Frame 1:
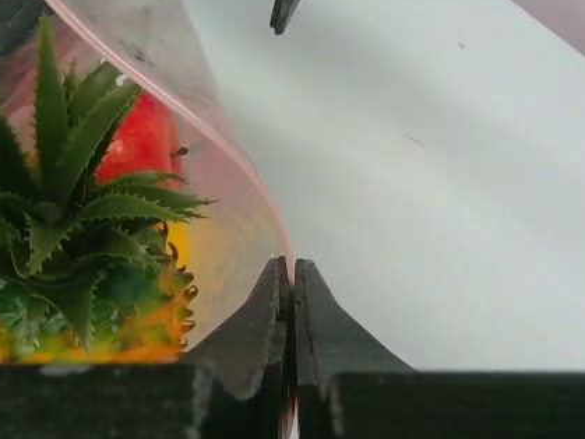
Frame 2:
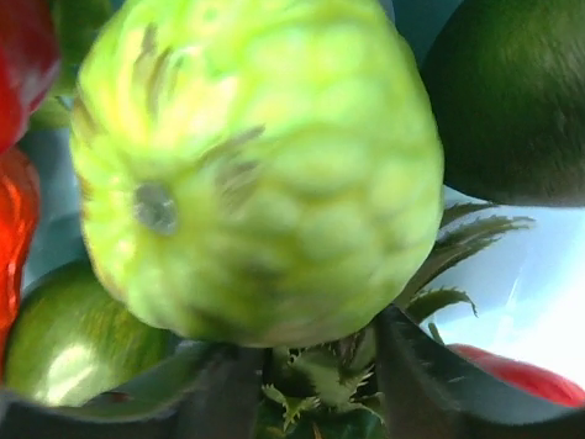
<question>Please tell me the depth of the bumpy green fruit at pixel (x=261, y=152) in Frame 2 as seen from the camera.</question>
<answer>Maybe 3.3 in.</answer>
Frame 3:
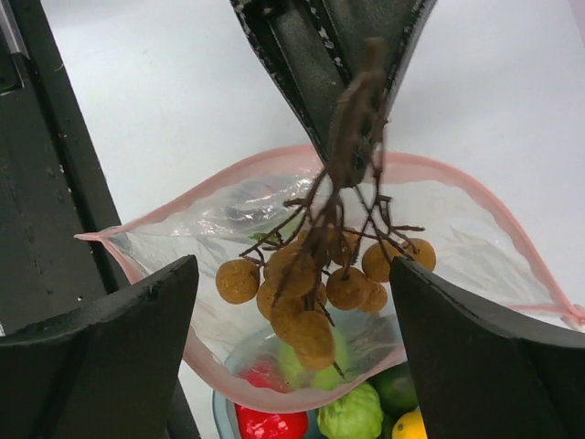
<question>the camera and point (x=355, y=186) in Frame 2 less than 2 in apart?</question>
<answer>no</answer>
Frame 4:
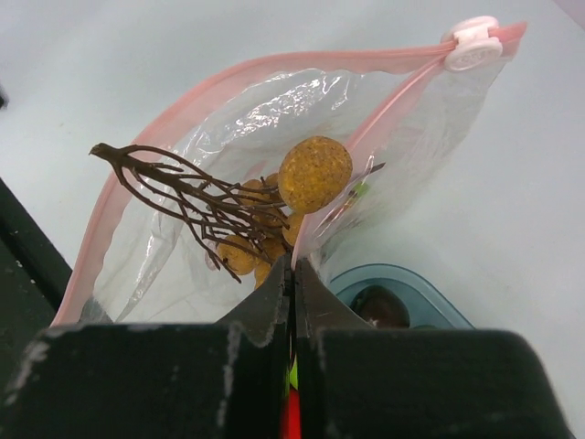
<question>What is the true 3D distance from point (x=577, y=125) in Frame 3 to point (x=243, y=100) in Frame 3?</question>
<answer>Close to 19.6 in.</answer>
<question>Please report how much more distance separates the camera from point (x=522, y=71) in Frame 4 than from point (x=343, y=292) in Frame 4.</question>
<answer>The gap is 4.4 in.</answer>
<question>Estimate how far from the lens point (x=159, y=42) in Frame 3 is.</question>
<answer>The camera is 17.6 in from point (x=159, y=42) in Frame 3.</answer>
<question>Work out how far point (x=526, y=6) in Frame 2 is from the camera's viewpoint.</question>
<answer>Estimated at 3.5 in.</answer>
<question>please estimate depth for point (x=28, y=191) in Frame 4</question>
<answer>Maybe 17.2 in.</answer>
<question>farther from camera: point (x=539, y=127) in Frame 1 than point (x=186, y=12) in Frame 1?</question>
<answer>yes</answer>
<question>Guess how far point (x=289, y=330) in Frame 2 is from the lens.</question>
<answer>Point (x=289, y=330) in Frame 2 sits about 3.8 in away.</answer>
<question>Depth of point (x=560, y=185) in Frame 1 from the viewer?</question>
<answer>About 24.1 in.</answer>
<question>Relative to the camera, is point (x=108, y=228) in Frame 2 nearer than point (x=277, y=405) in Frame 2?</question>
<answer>yes</answer>
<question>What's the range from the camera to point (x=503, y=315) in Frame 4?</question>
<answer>Close to 16.3 in.</answer>
